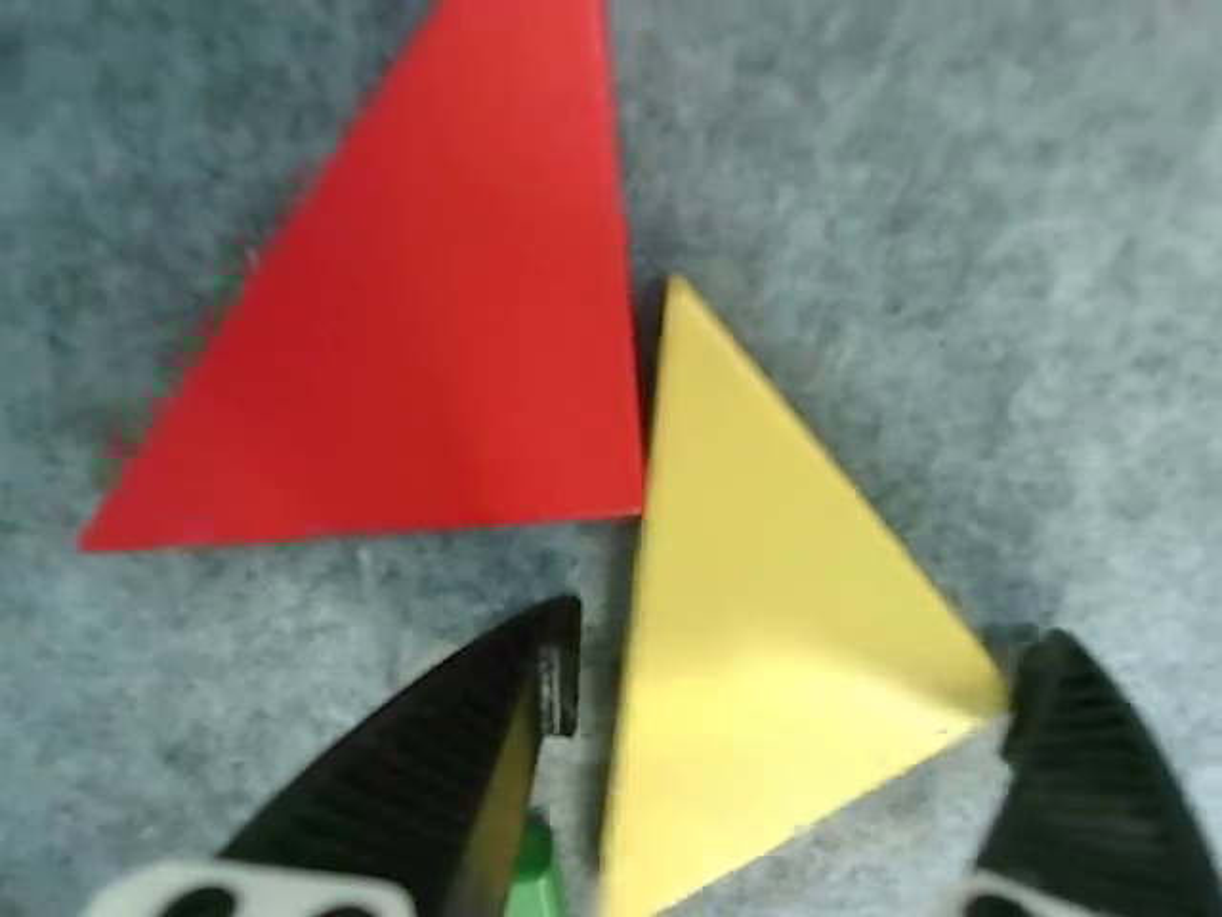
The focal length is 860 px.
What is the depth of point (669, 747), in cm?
11.6
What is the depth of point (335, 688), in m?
0.122
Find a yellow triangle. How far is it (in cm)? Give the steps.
Position in the image: (764, 595)
Edge pixels: (633, 595), (974, 635)
Apparent span = sqrt((974 - 633)^2 + (635 - 595)^2) = 343 px
Real span ≈ 4.3 cm
Depth = focal length * real span / apparent span = 860 * 4.3 / 343 = 10.8 cm
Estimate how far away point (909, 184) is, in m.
0.096
